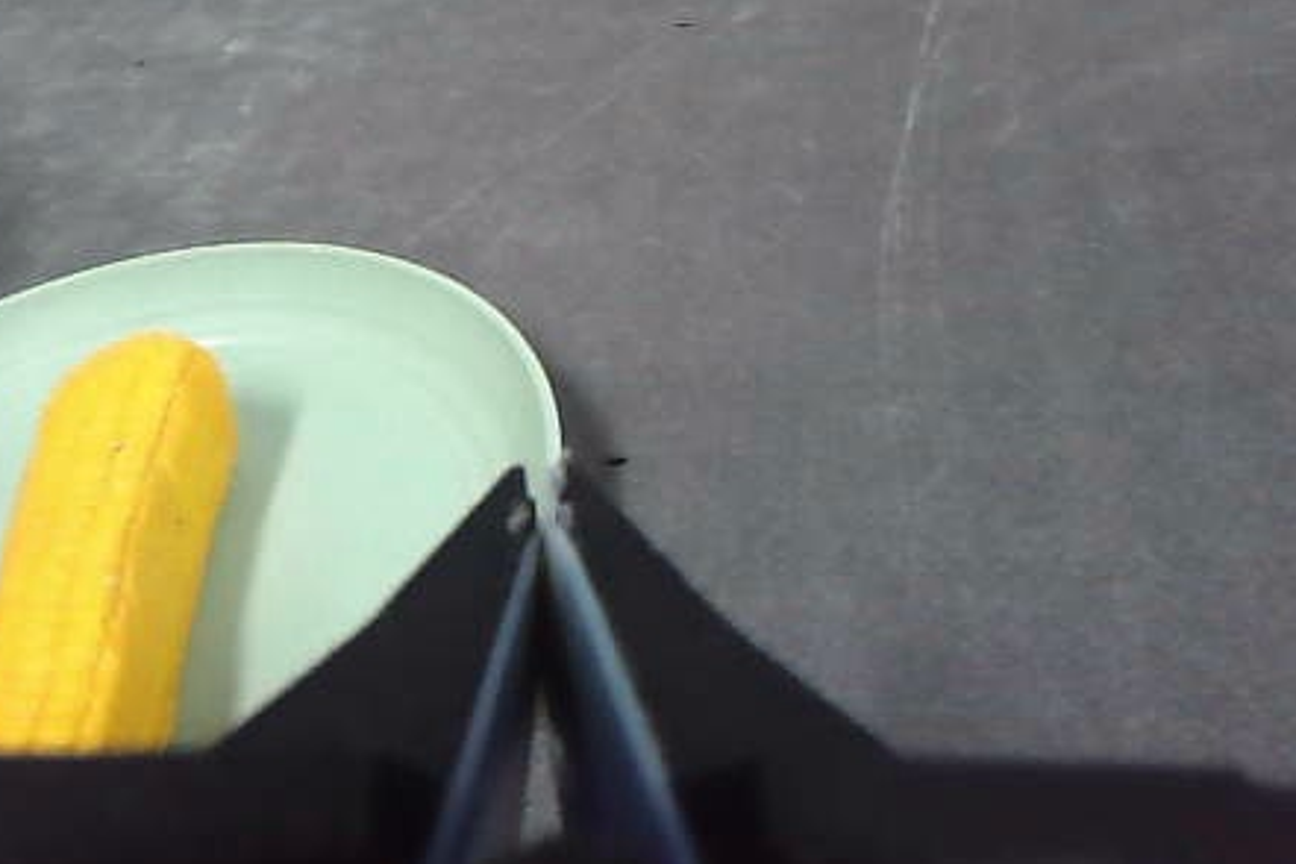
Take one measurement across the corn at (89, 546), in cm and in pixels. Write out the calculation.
Real size ≈ 4.0 cm
Opposite edges: (8, 528), (203, 572)
Apparent size = sqrt((203 - 8)^2 + (572 - 528)^2) = 200 px
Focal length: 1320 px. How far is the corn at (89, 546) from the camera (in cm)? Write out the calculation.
Distance = focal length * real size / apparent size = 1320 * 4.0 / 200 = 26.4 cm
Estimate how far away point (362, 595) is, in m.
0.283
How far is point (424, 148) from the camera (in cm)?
45.2
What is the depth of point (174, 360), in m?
0.306
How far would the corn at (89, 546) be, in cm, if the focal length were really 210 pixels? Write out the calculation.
Distance = focal length * real size / apparent size = 210 * 4.0 / 200 = 4.2 cm
